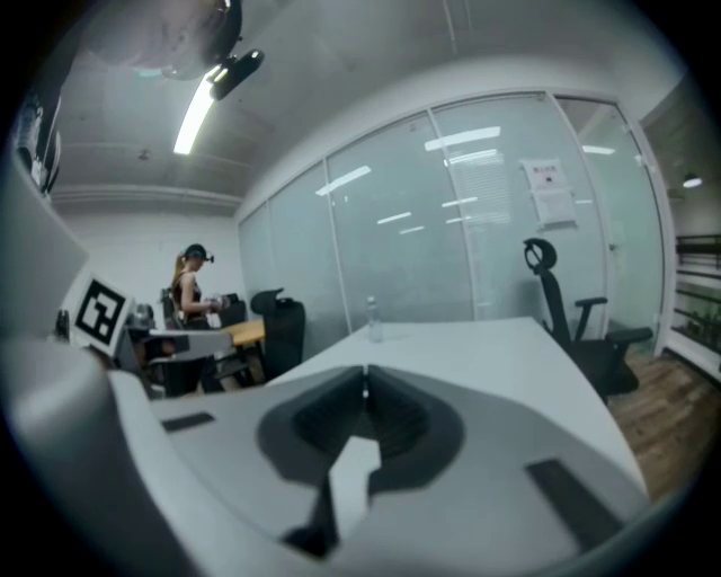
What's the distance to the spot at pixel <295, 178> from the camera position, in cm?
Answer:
175 centimetres
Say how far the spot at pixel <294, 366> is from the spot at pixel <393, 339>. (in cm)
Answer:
58 centimetres
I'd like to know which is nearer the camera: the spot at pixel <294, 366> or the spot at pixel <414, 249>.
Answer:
the spot at pixel <294, 366>
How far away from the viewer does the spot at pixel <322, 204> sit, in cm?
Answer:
160 centimetres
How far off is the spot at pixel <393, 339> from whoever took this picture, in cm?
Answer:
84 centimetres
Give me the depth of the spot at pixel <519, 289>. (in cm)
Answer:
89 centimetres
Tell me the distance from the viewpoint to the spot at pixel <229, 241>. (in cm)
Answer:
260 centimetres
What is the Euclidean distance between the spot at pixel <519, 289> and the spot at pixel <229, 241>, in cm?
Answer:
403 centimetres
